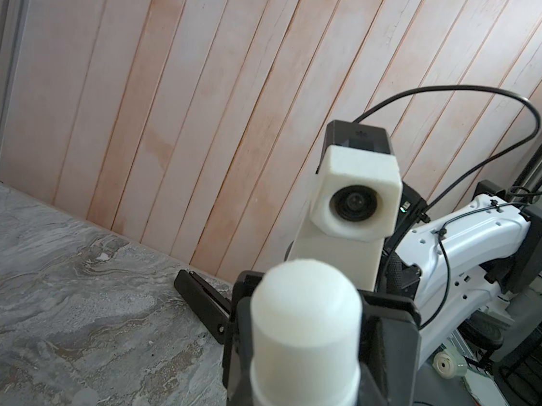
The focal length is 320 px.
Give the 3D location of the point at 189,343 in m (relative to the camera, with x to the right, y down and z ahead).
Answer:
(-0.129, 0.214, 0.550)

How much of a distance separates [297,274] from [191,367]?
50.8 centimetres

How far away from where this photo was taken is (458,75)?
615 millimetres

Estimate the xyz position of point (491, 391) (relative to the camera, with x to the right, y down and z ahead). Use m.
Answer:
(0.562, 0.449, 0.777)

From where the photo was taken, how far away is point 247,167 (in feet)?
2.341

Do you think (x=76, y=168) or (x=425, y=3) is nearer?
(x=425, y=3)

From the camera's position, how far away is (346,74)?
637 millimetres

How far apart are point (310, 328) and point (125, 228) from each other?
0.784 meters

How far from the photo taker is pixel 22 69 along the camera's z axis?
2.192 ft

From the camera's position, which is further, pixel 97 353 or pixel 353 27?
pixel 353 27

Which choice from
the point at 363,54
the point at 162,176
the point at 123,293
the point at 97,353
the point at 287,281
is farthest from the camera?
the point at 162,176

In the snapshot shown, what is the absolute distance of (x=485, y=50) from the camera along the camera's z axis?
59.5 centimetres

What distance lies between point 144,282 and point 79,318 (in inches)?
4.85

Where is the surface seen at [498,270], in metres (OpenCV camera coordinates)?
(0.281, 0.078, 0.373)

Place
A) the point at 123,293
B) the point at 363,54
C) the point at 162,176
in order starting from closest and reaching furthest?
the point at 123,293 → the point at 363,54 → the point at 162,176

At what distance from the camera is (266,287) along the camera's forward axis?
0.230 feet

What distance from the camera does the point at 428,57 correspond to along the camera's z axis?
610 millimetres

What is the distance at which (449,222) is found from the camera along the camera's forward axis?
1.191 feet

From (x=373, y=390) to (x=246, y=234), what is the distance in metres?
0.690

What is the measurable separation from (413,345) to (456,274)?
0.233 m

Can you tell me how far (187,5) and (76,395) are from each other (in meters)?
0.599

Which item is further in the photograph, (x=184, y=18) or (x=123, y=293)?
(x=184, y=18)

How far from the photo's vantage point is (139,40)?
64.1cm
